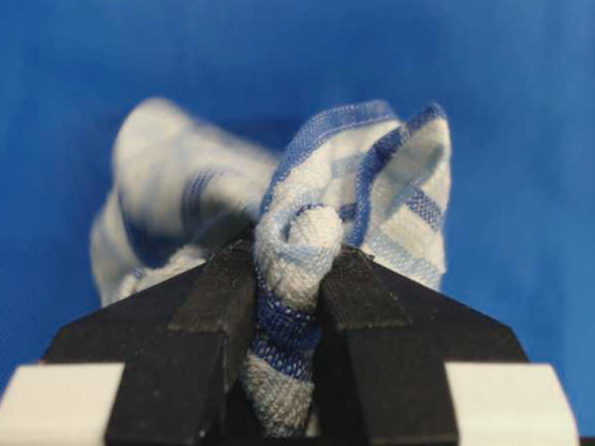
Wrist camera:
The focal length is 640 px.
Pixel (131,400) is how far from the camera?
around 9.2 cm
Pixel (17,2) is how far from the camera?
around 25.6 cm
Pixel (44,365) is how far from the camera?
around 9.9 cm
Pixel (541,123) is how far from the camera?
around 25.0 cm
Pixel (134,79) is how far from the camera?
around 25.3 cm
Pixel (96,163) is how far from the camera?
around 24.3 cm
